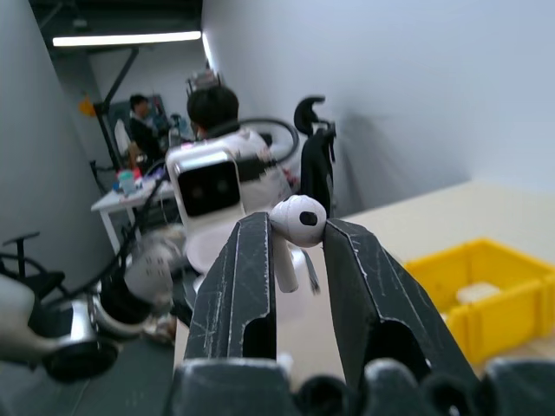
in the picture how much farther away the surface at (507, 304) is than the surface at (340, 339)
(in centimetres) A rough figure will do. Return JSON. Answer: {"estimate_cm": 26}
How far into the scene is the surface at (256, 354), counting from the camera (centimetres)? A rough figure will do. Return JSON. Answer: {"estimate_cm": 6}
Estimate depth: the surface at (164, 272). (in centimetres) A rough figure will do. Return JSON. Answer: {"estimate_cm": 31}
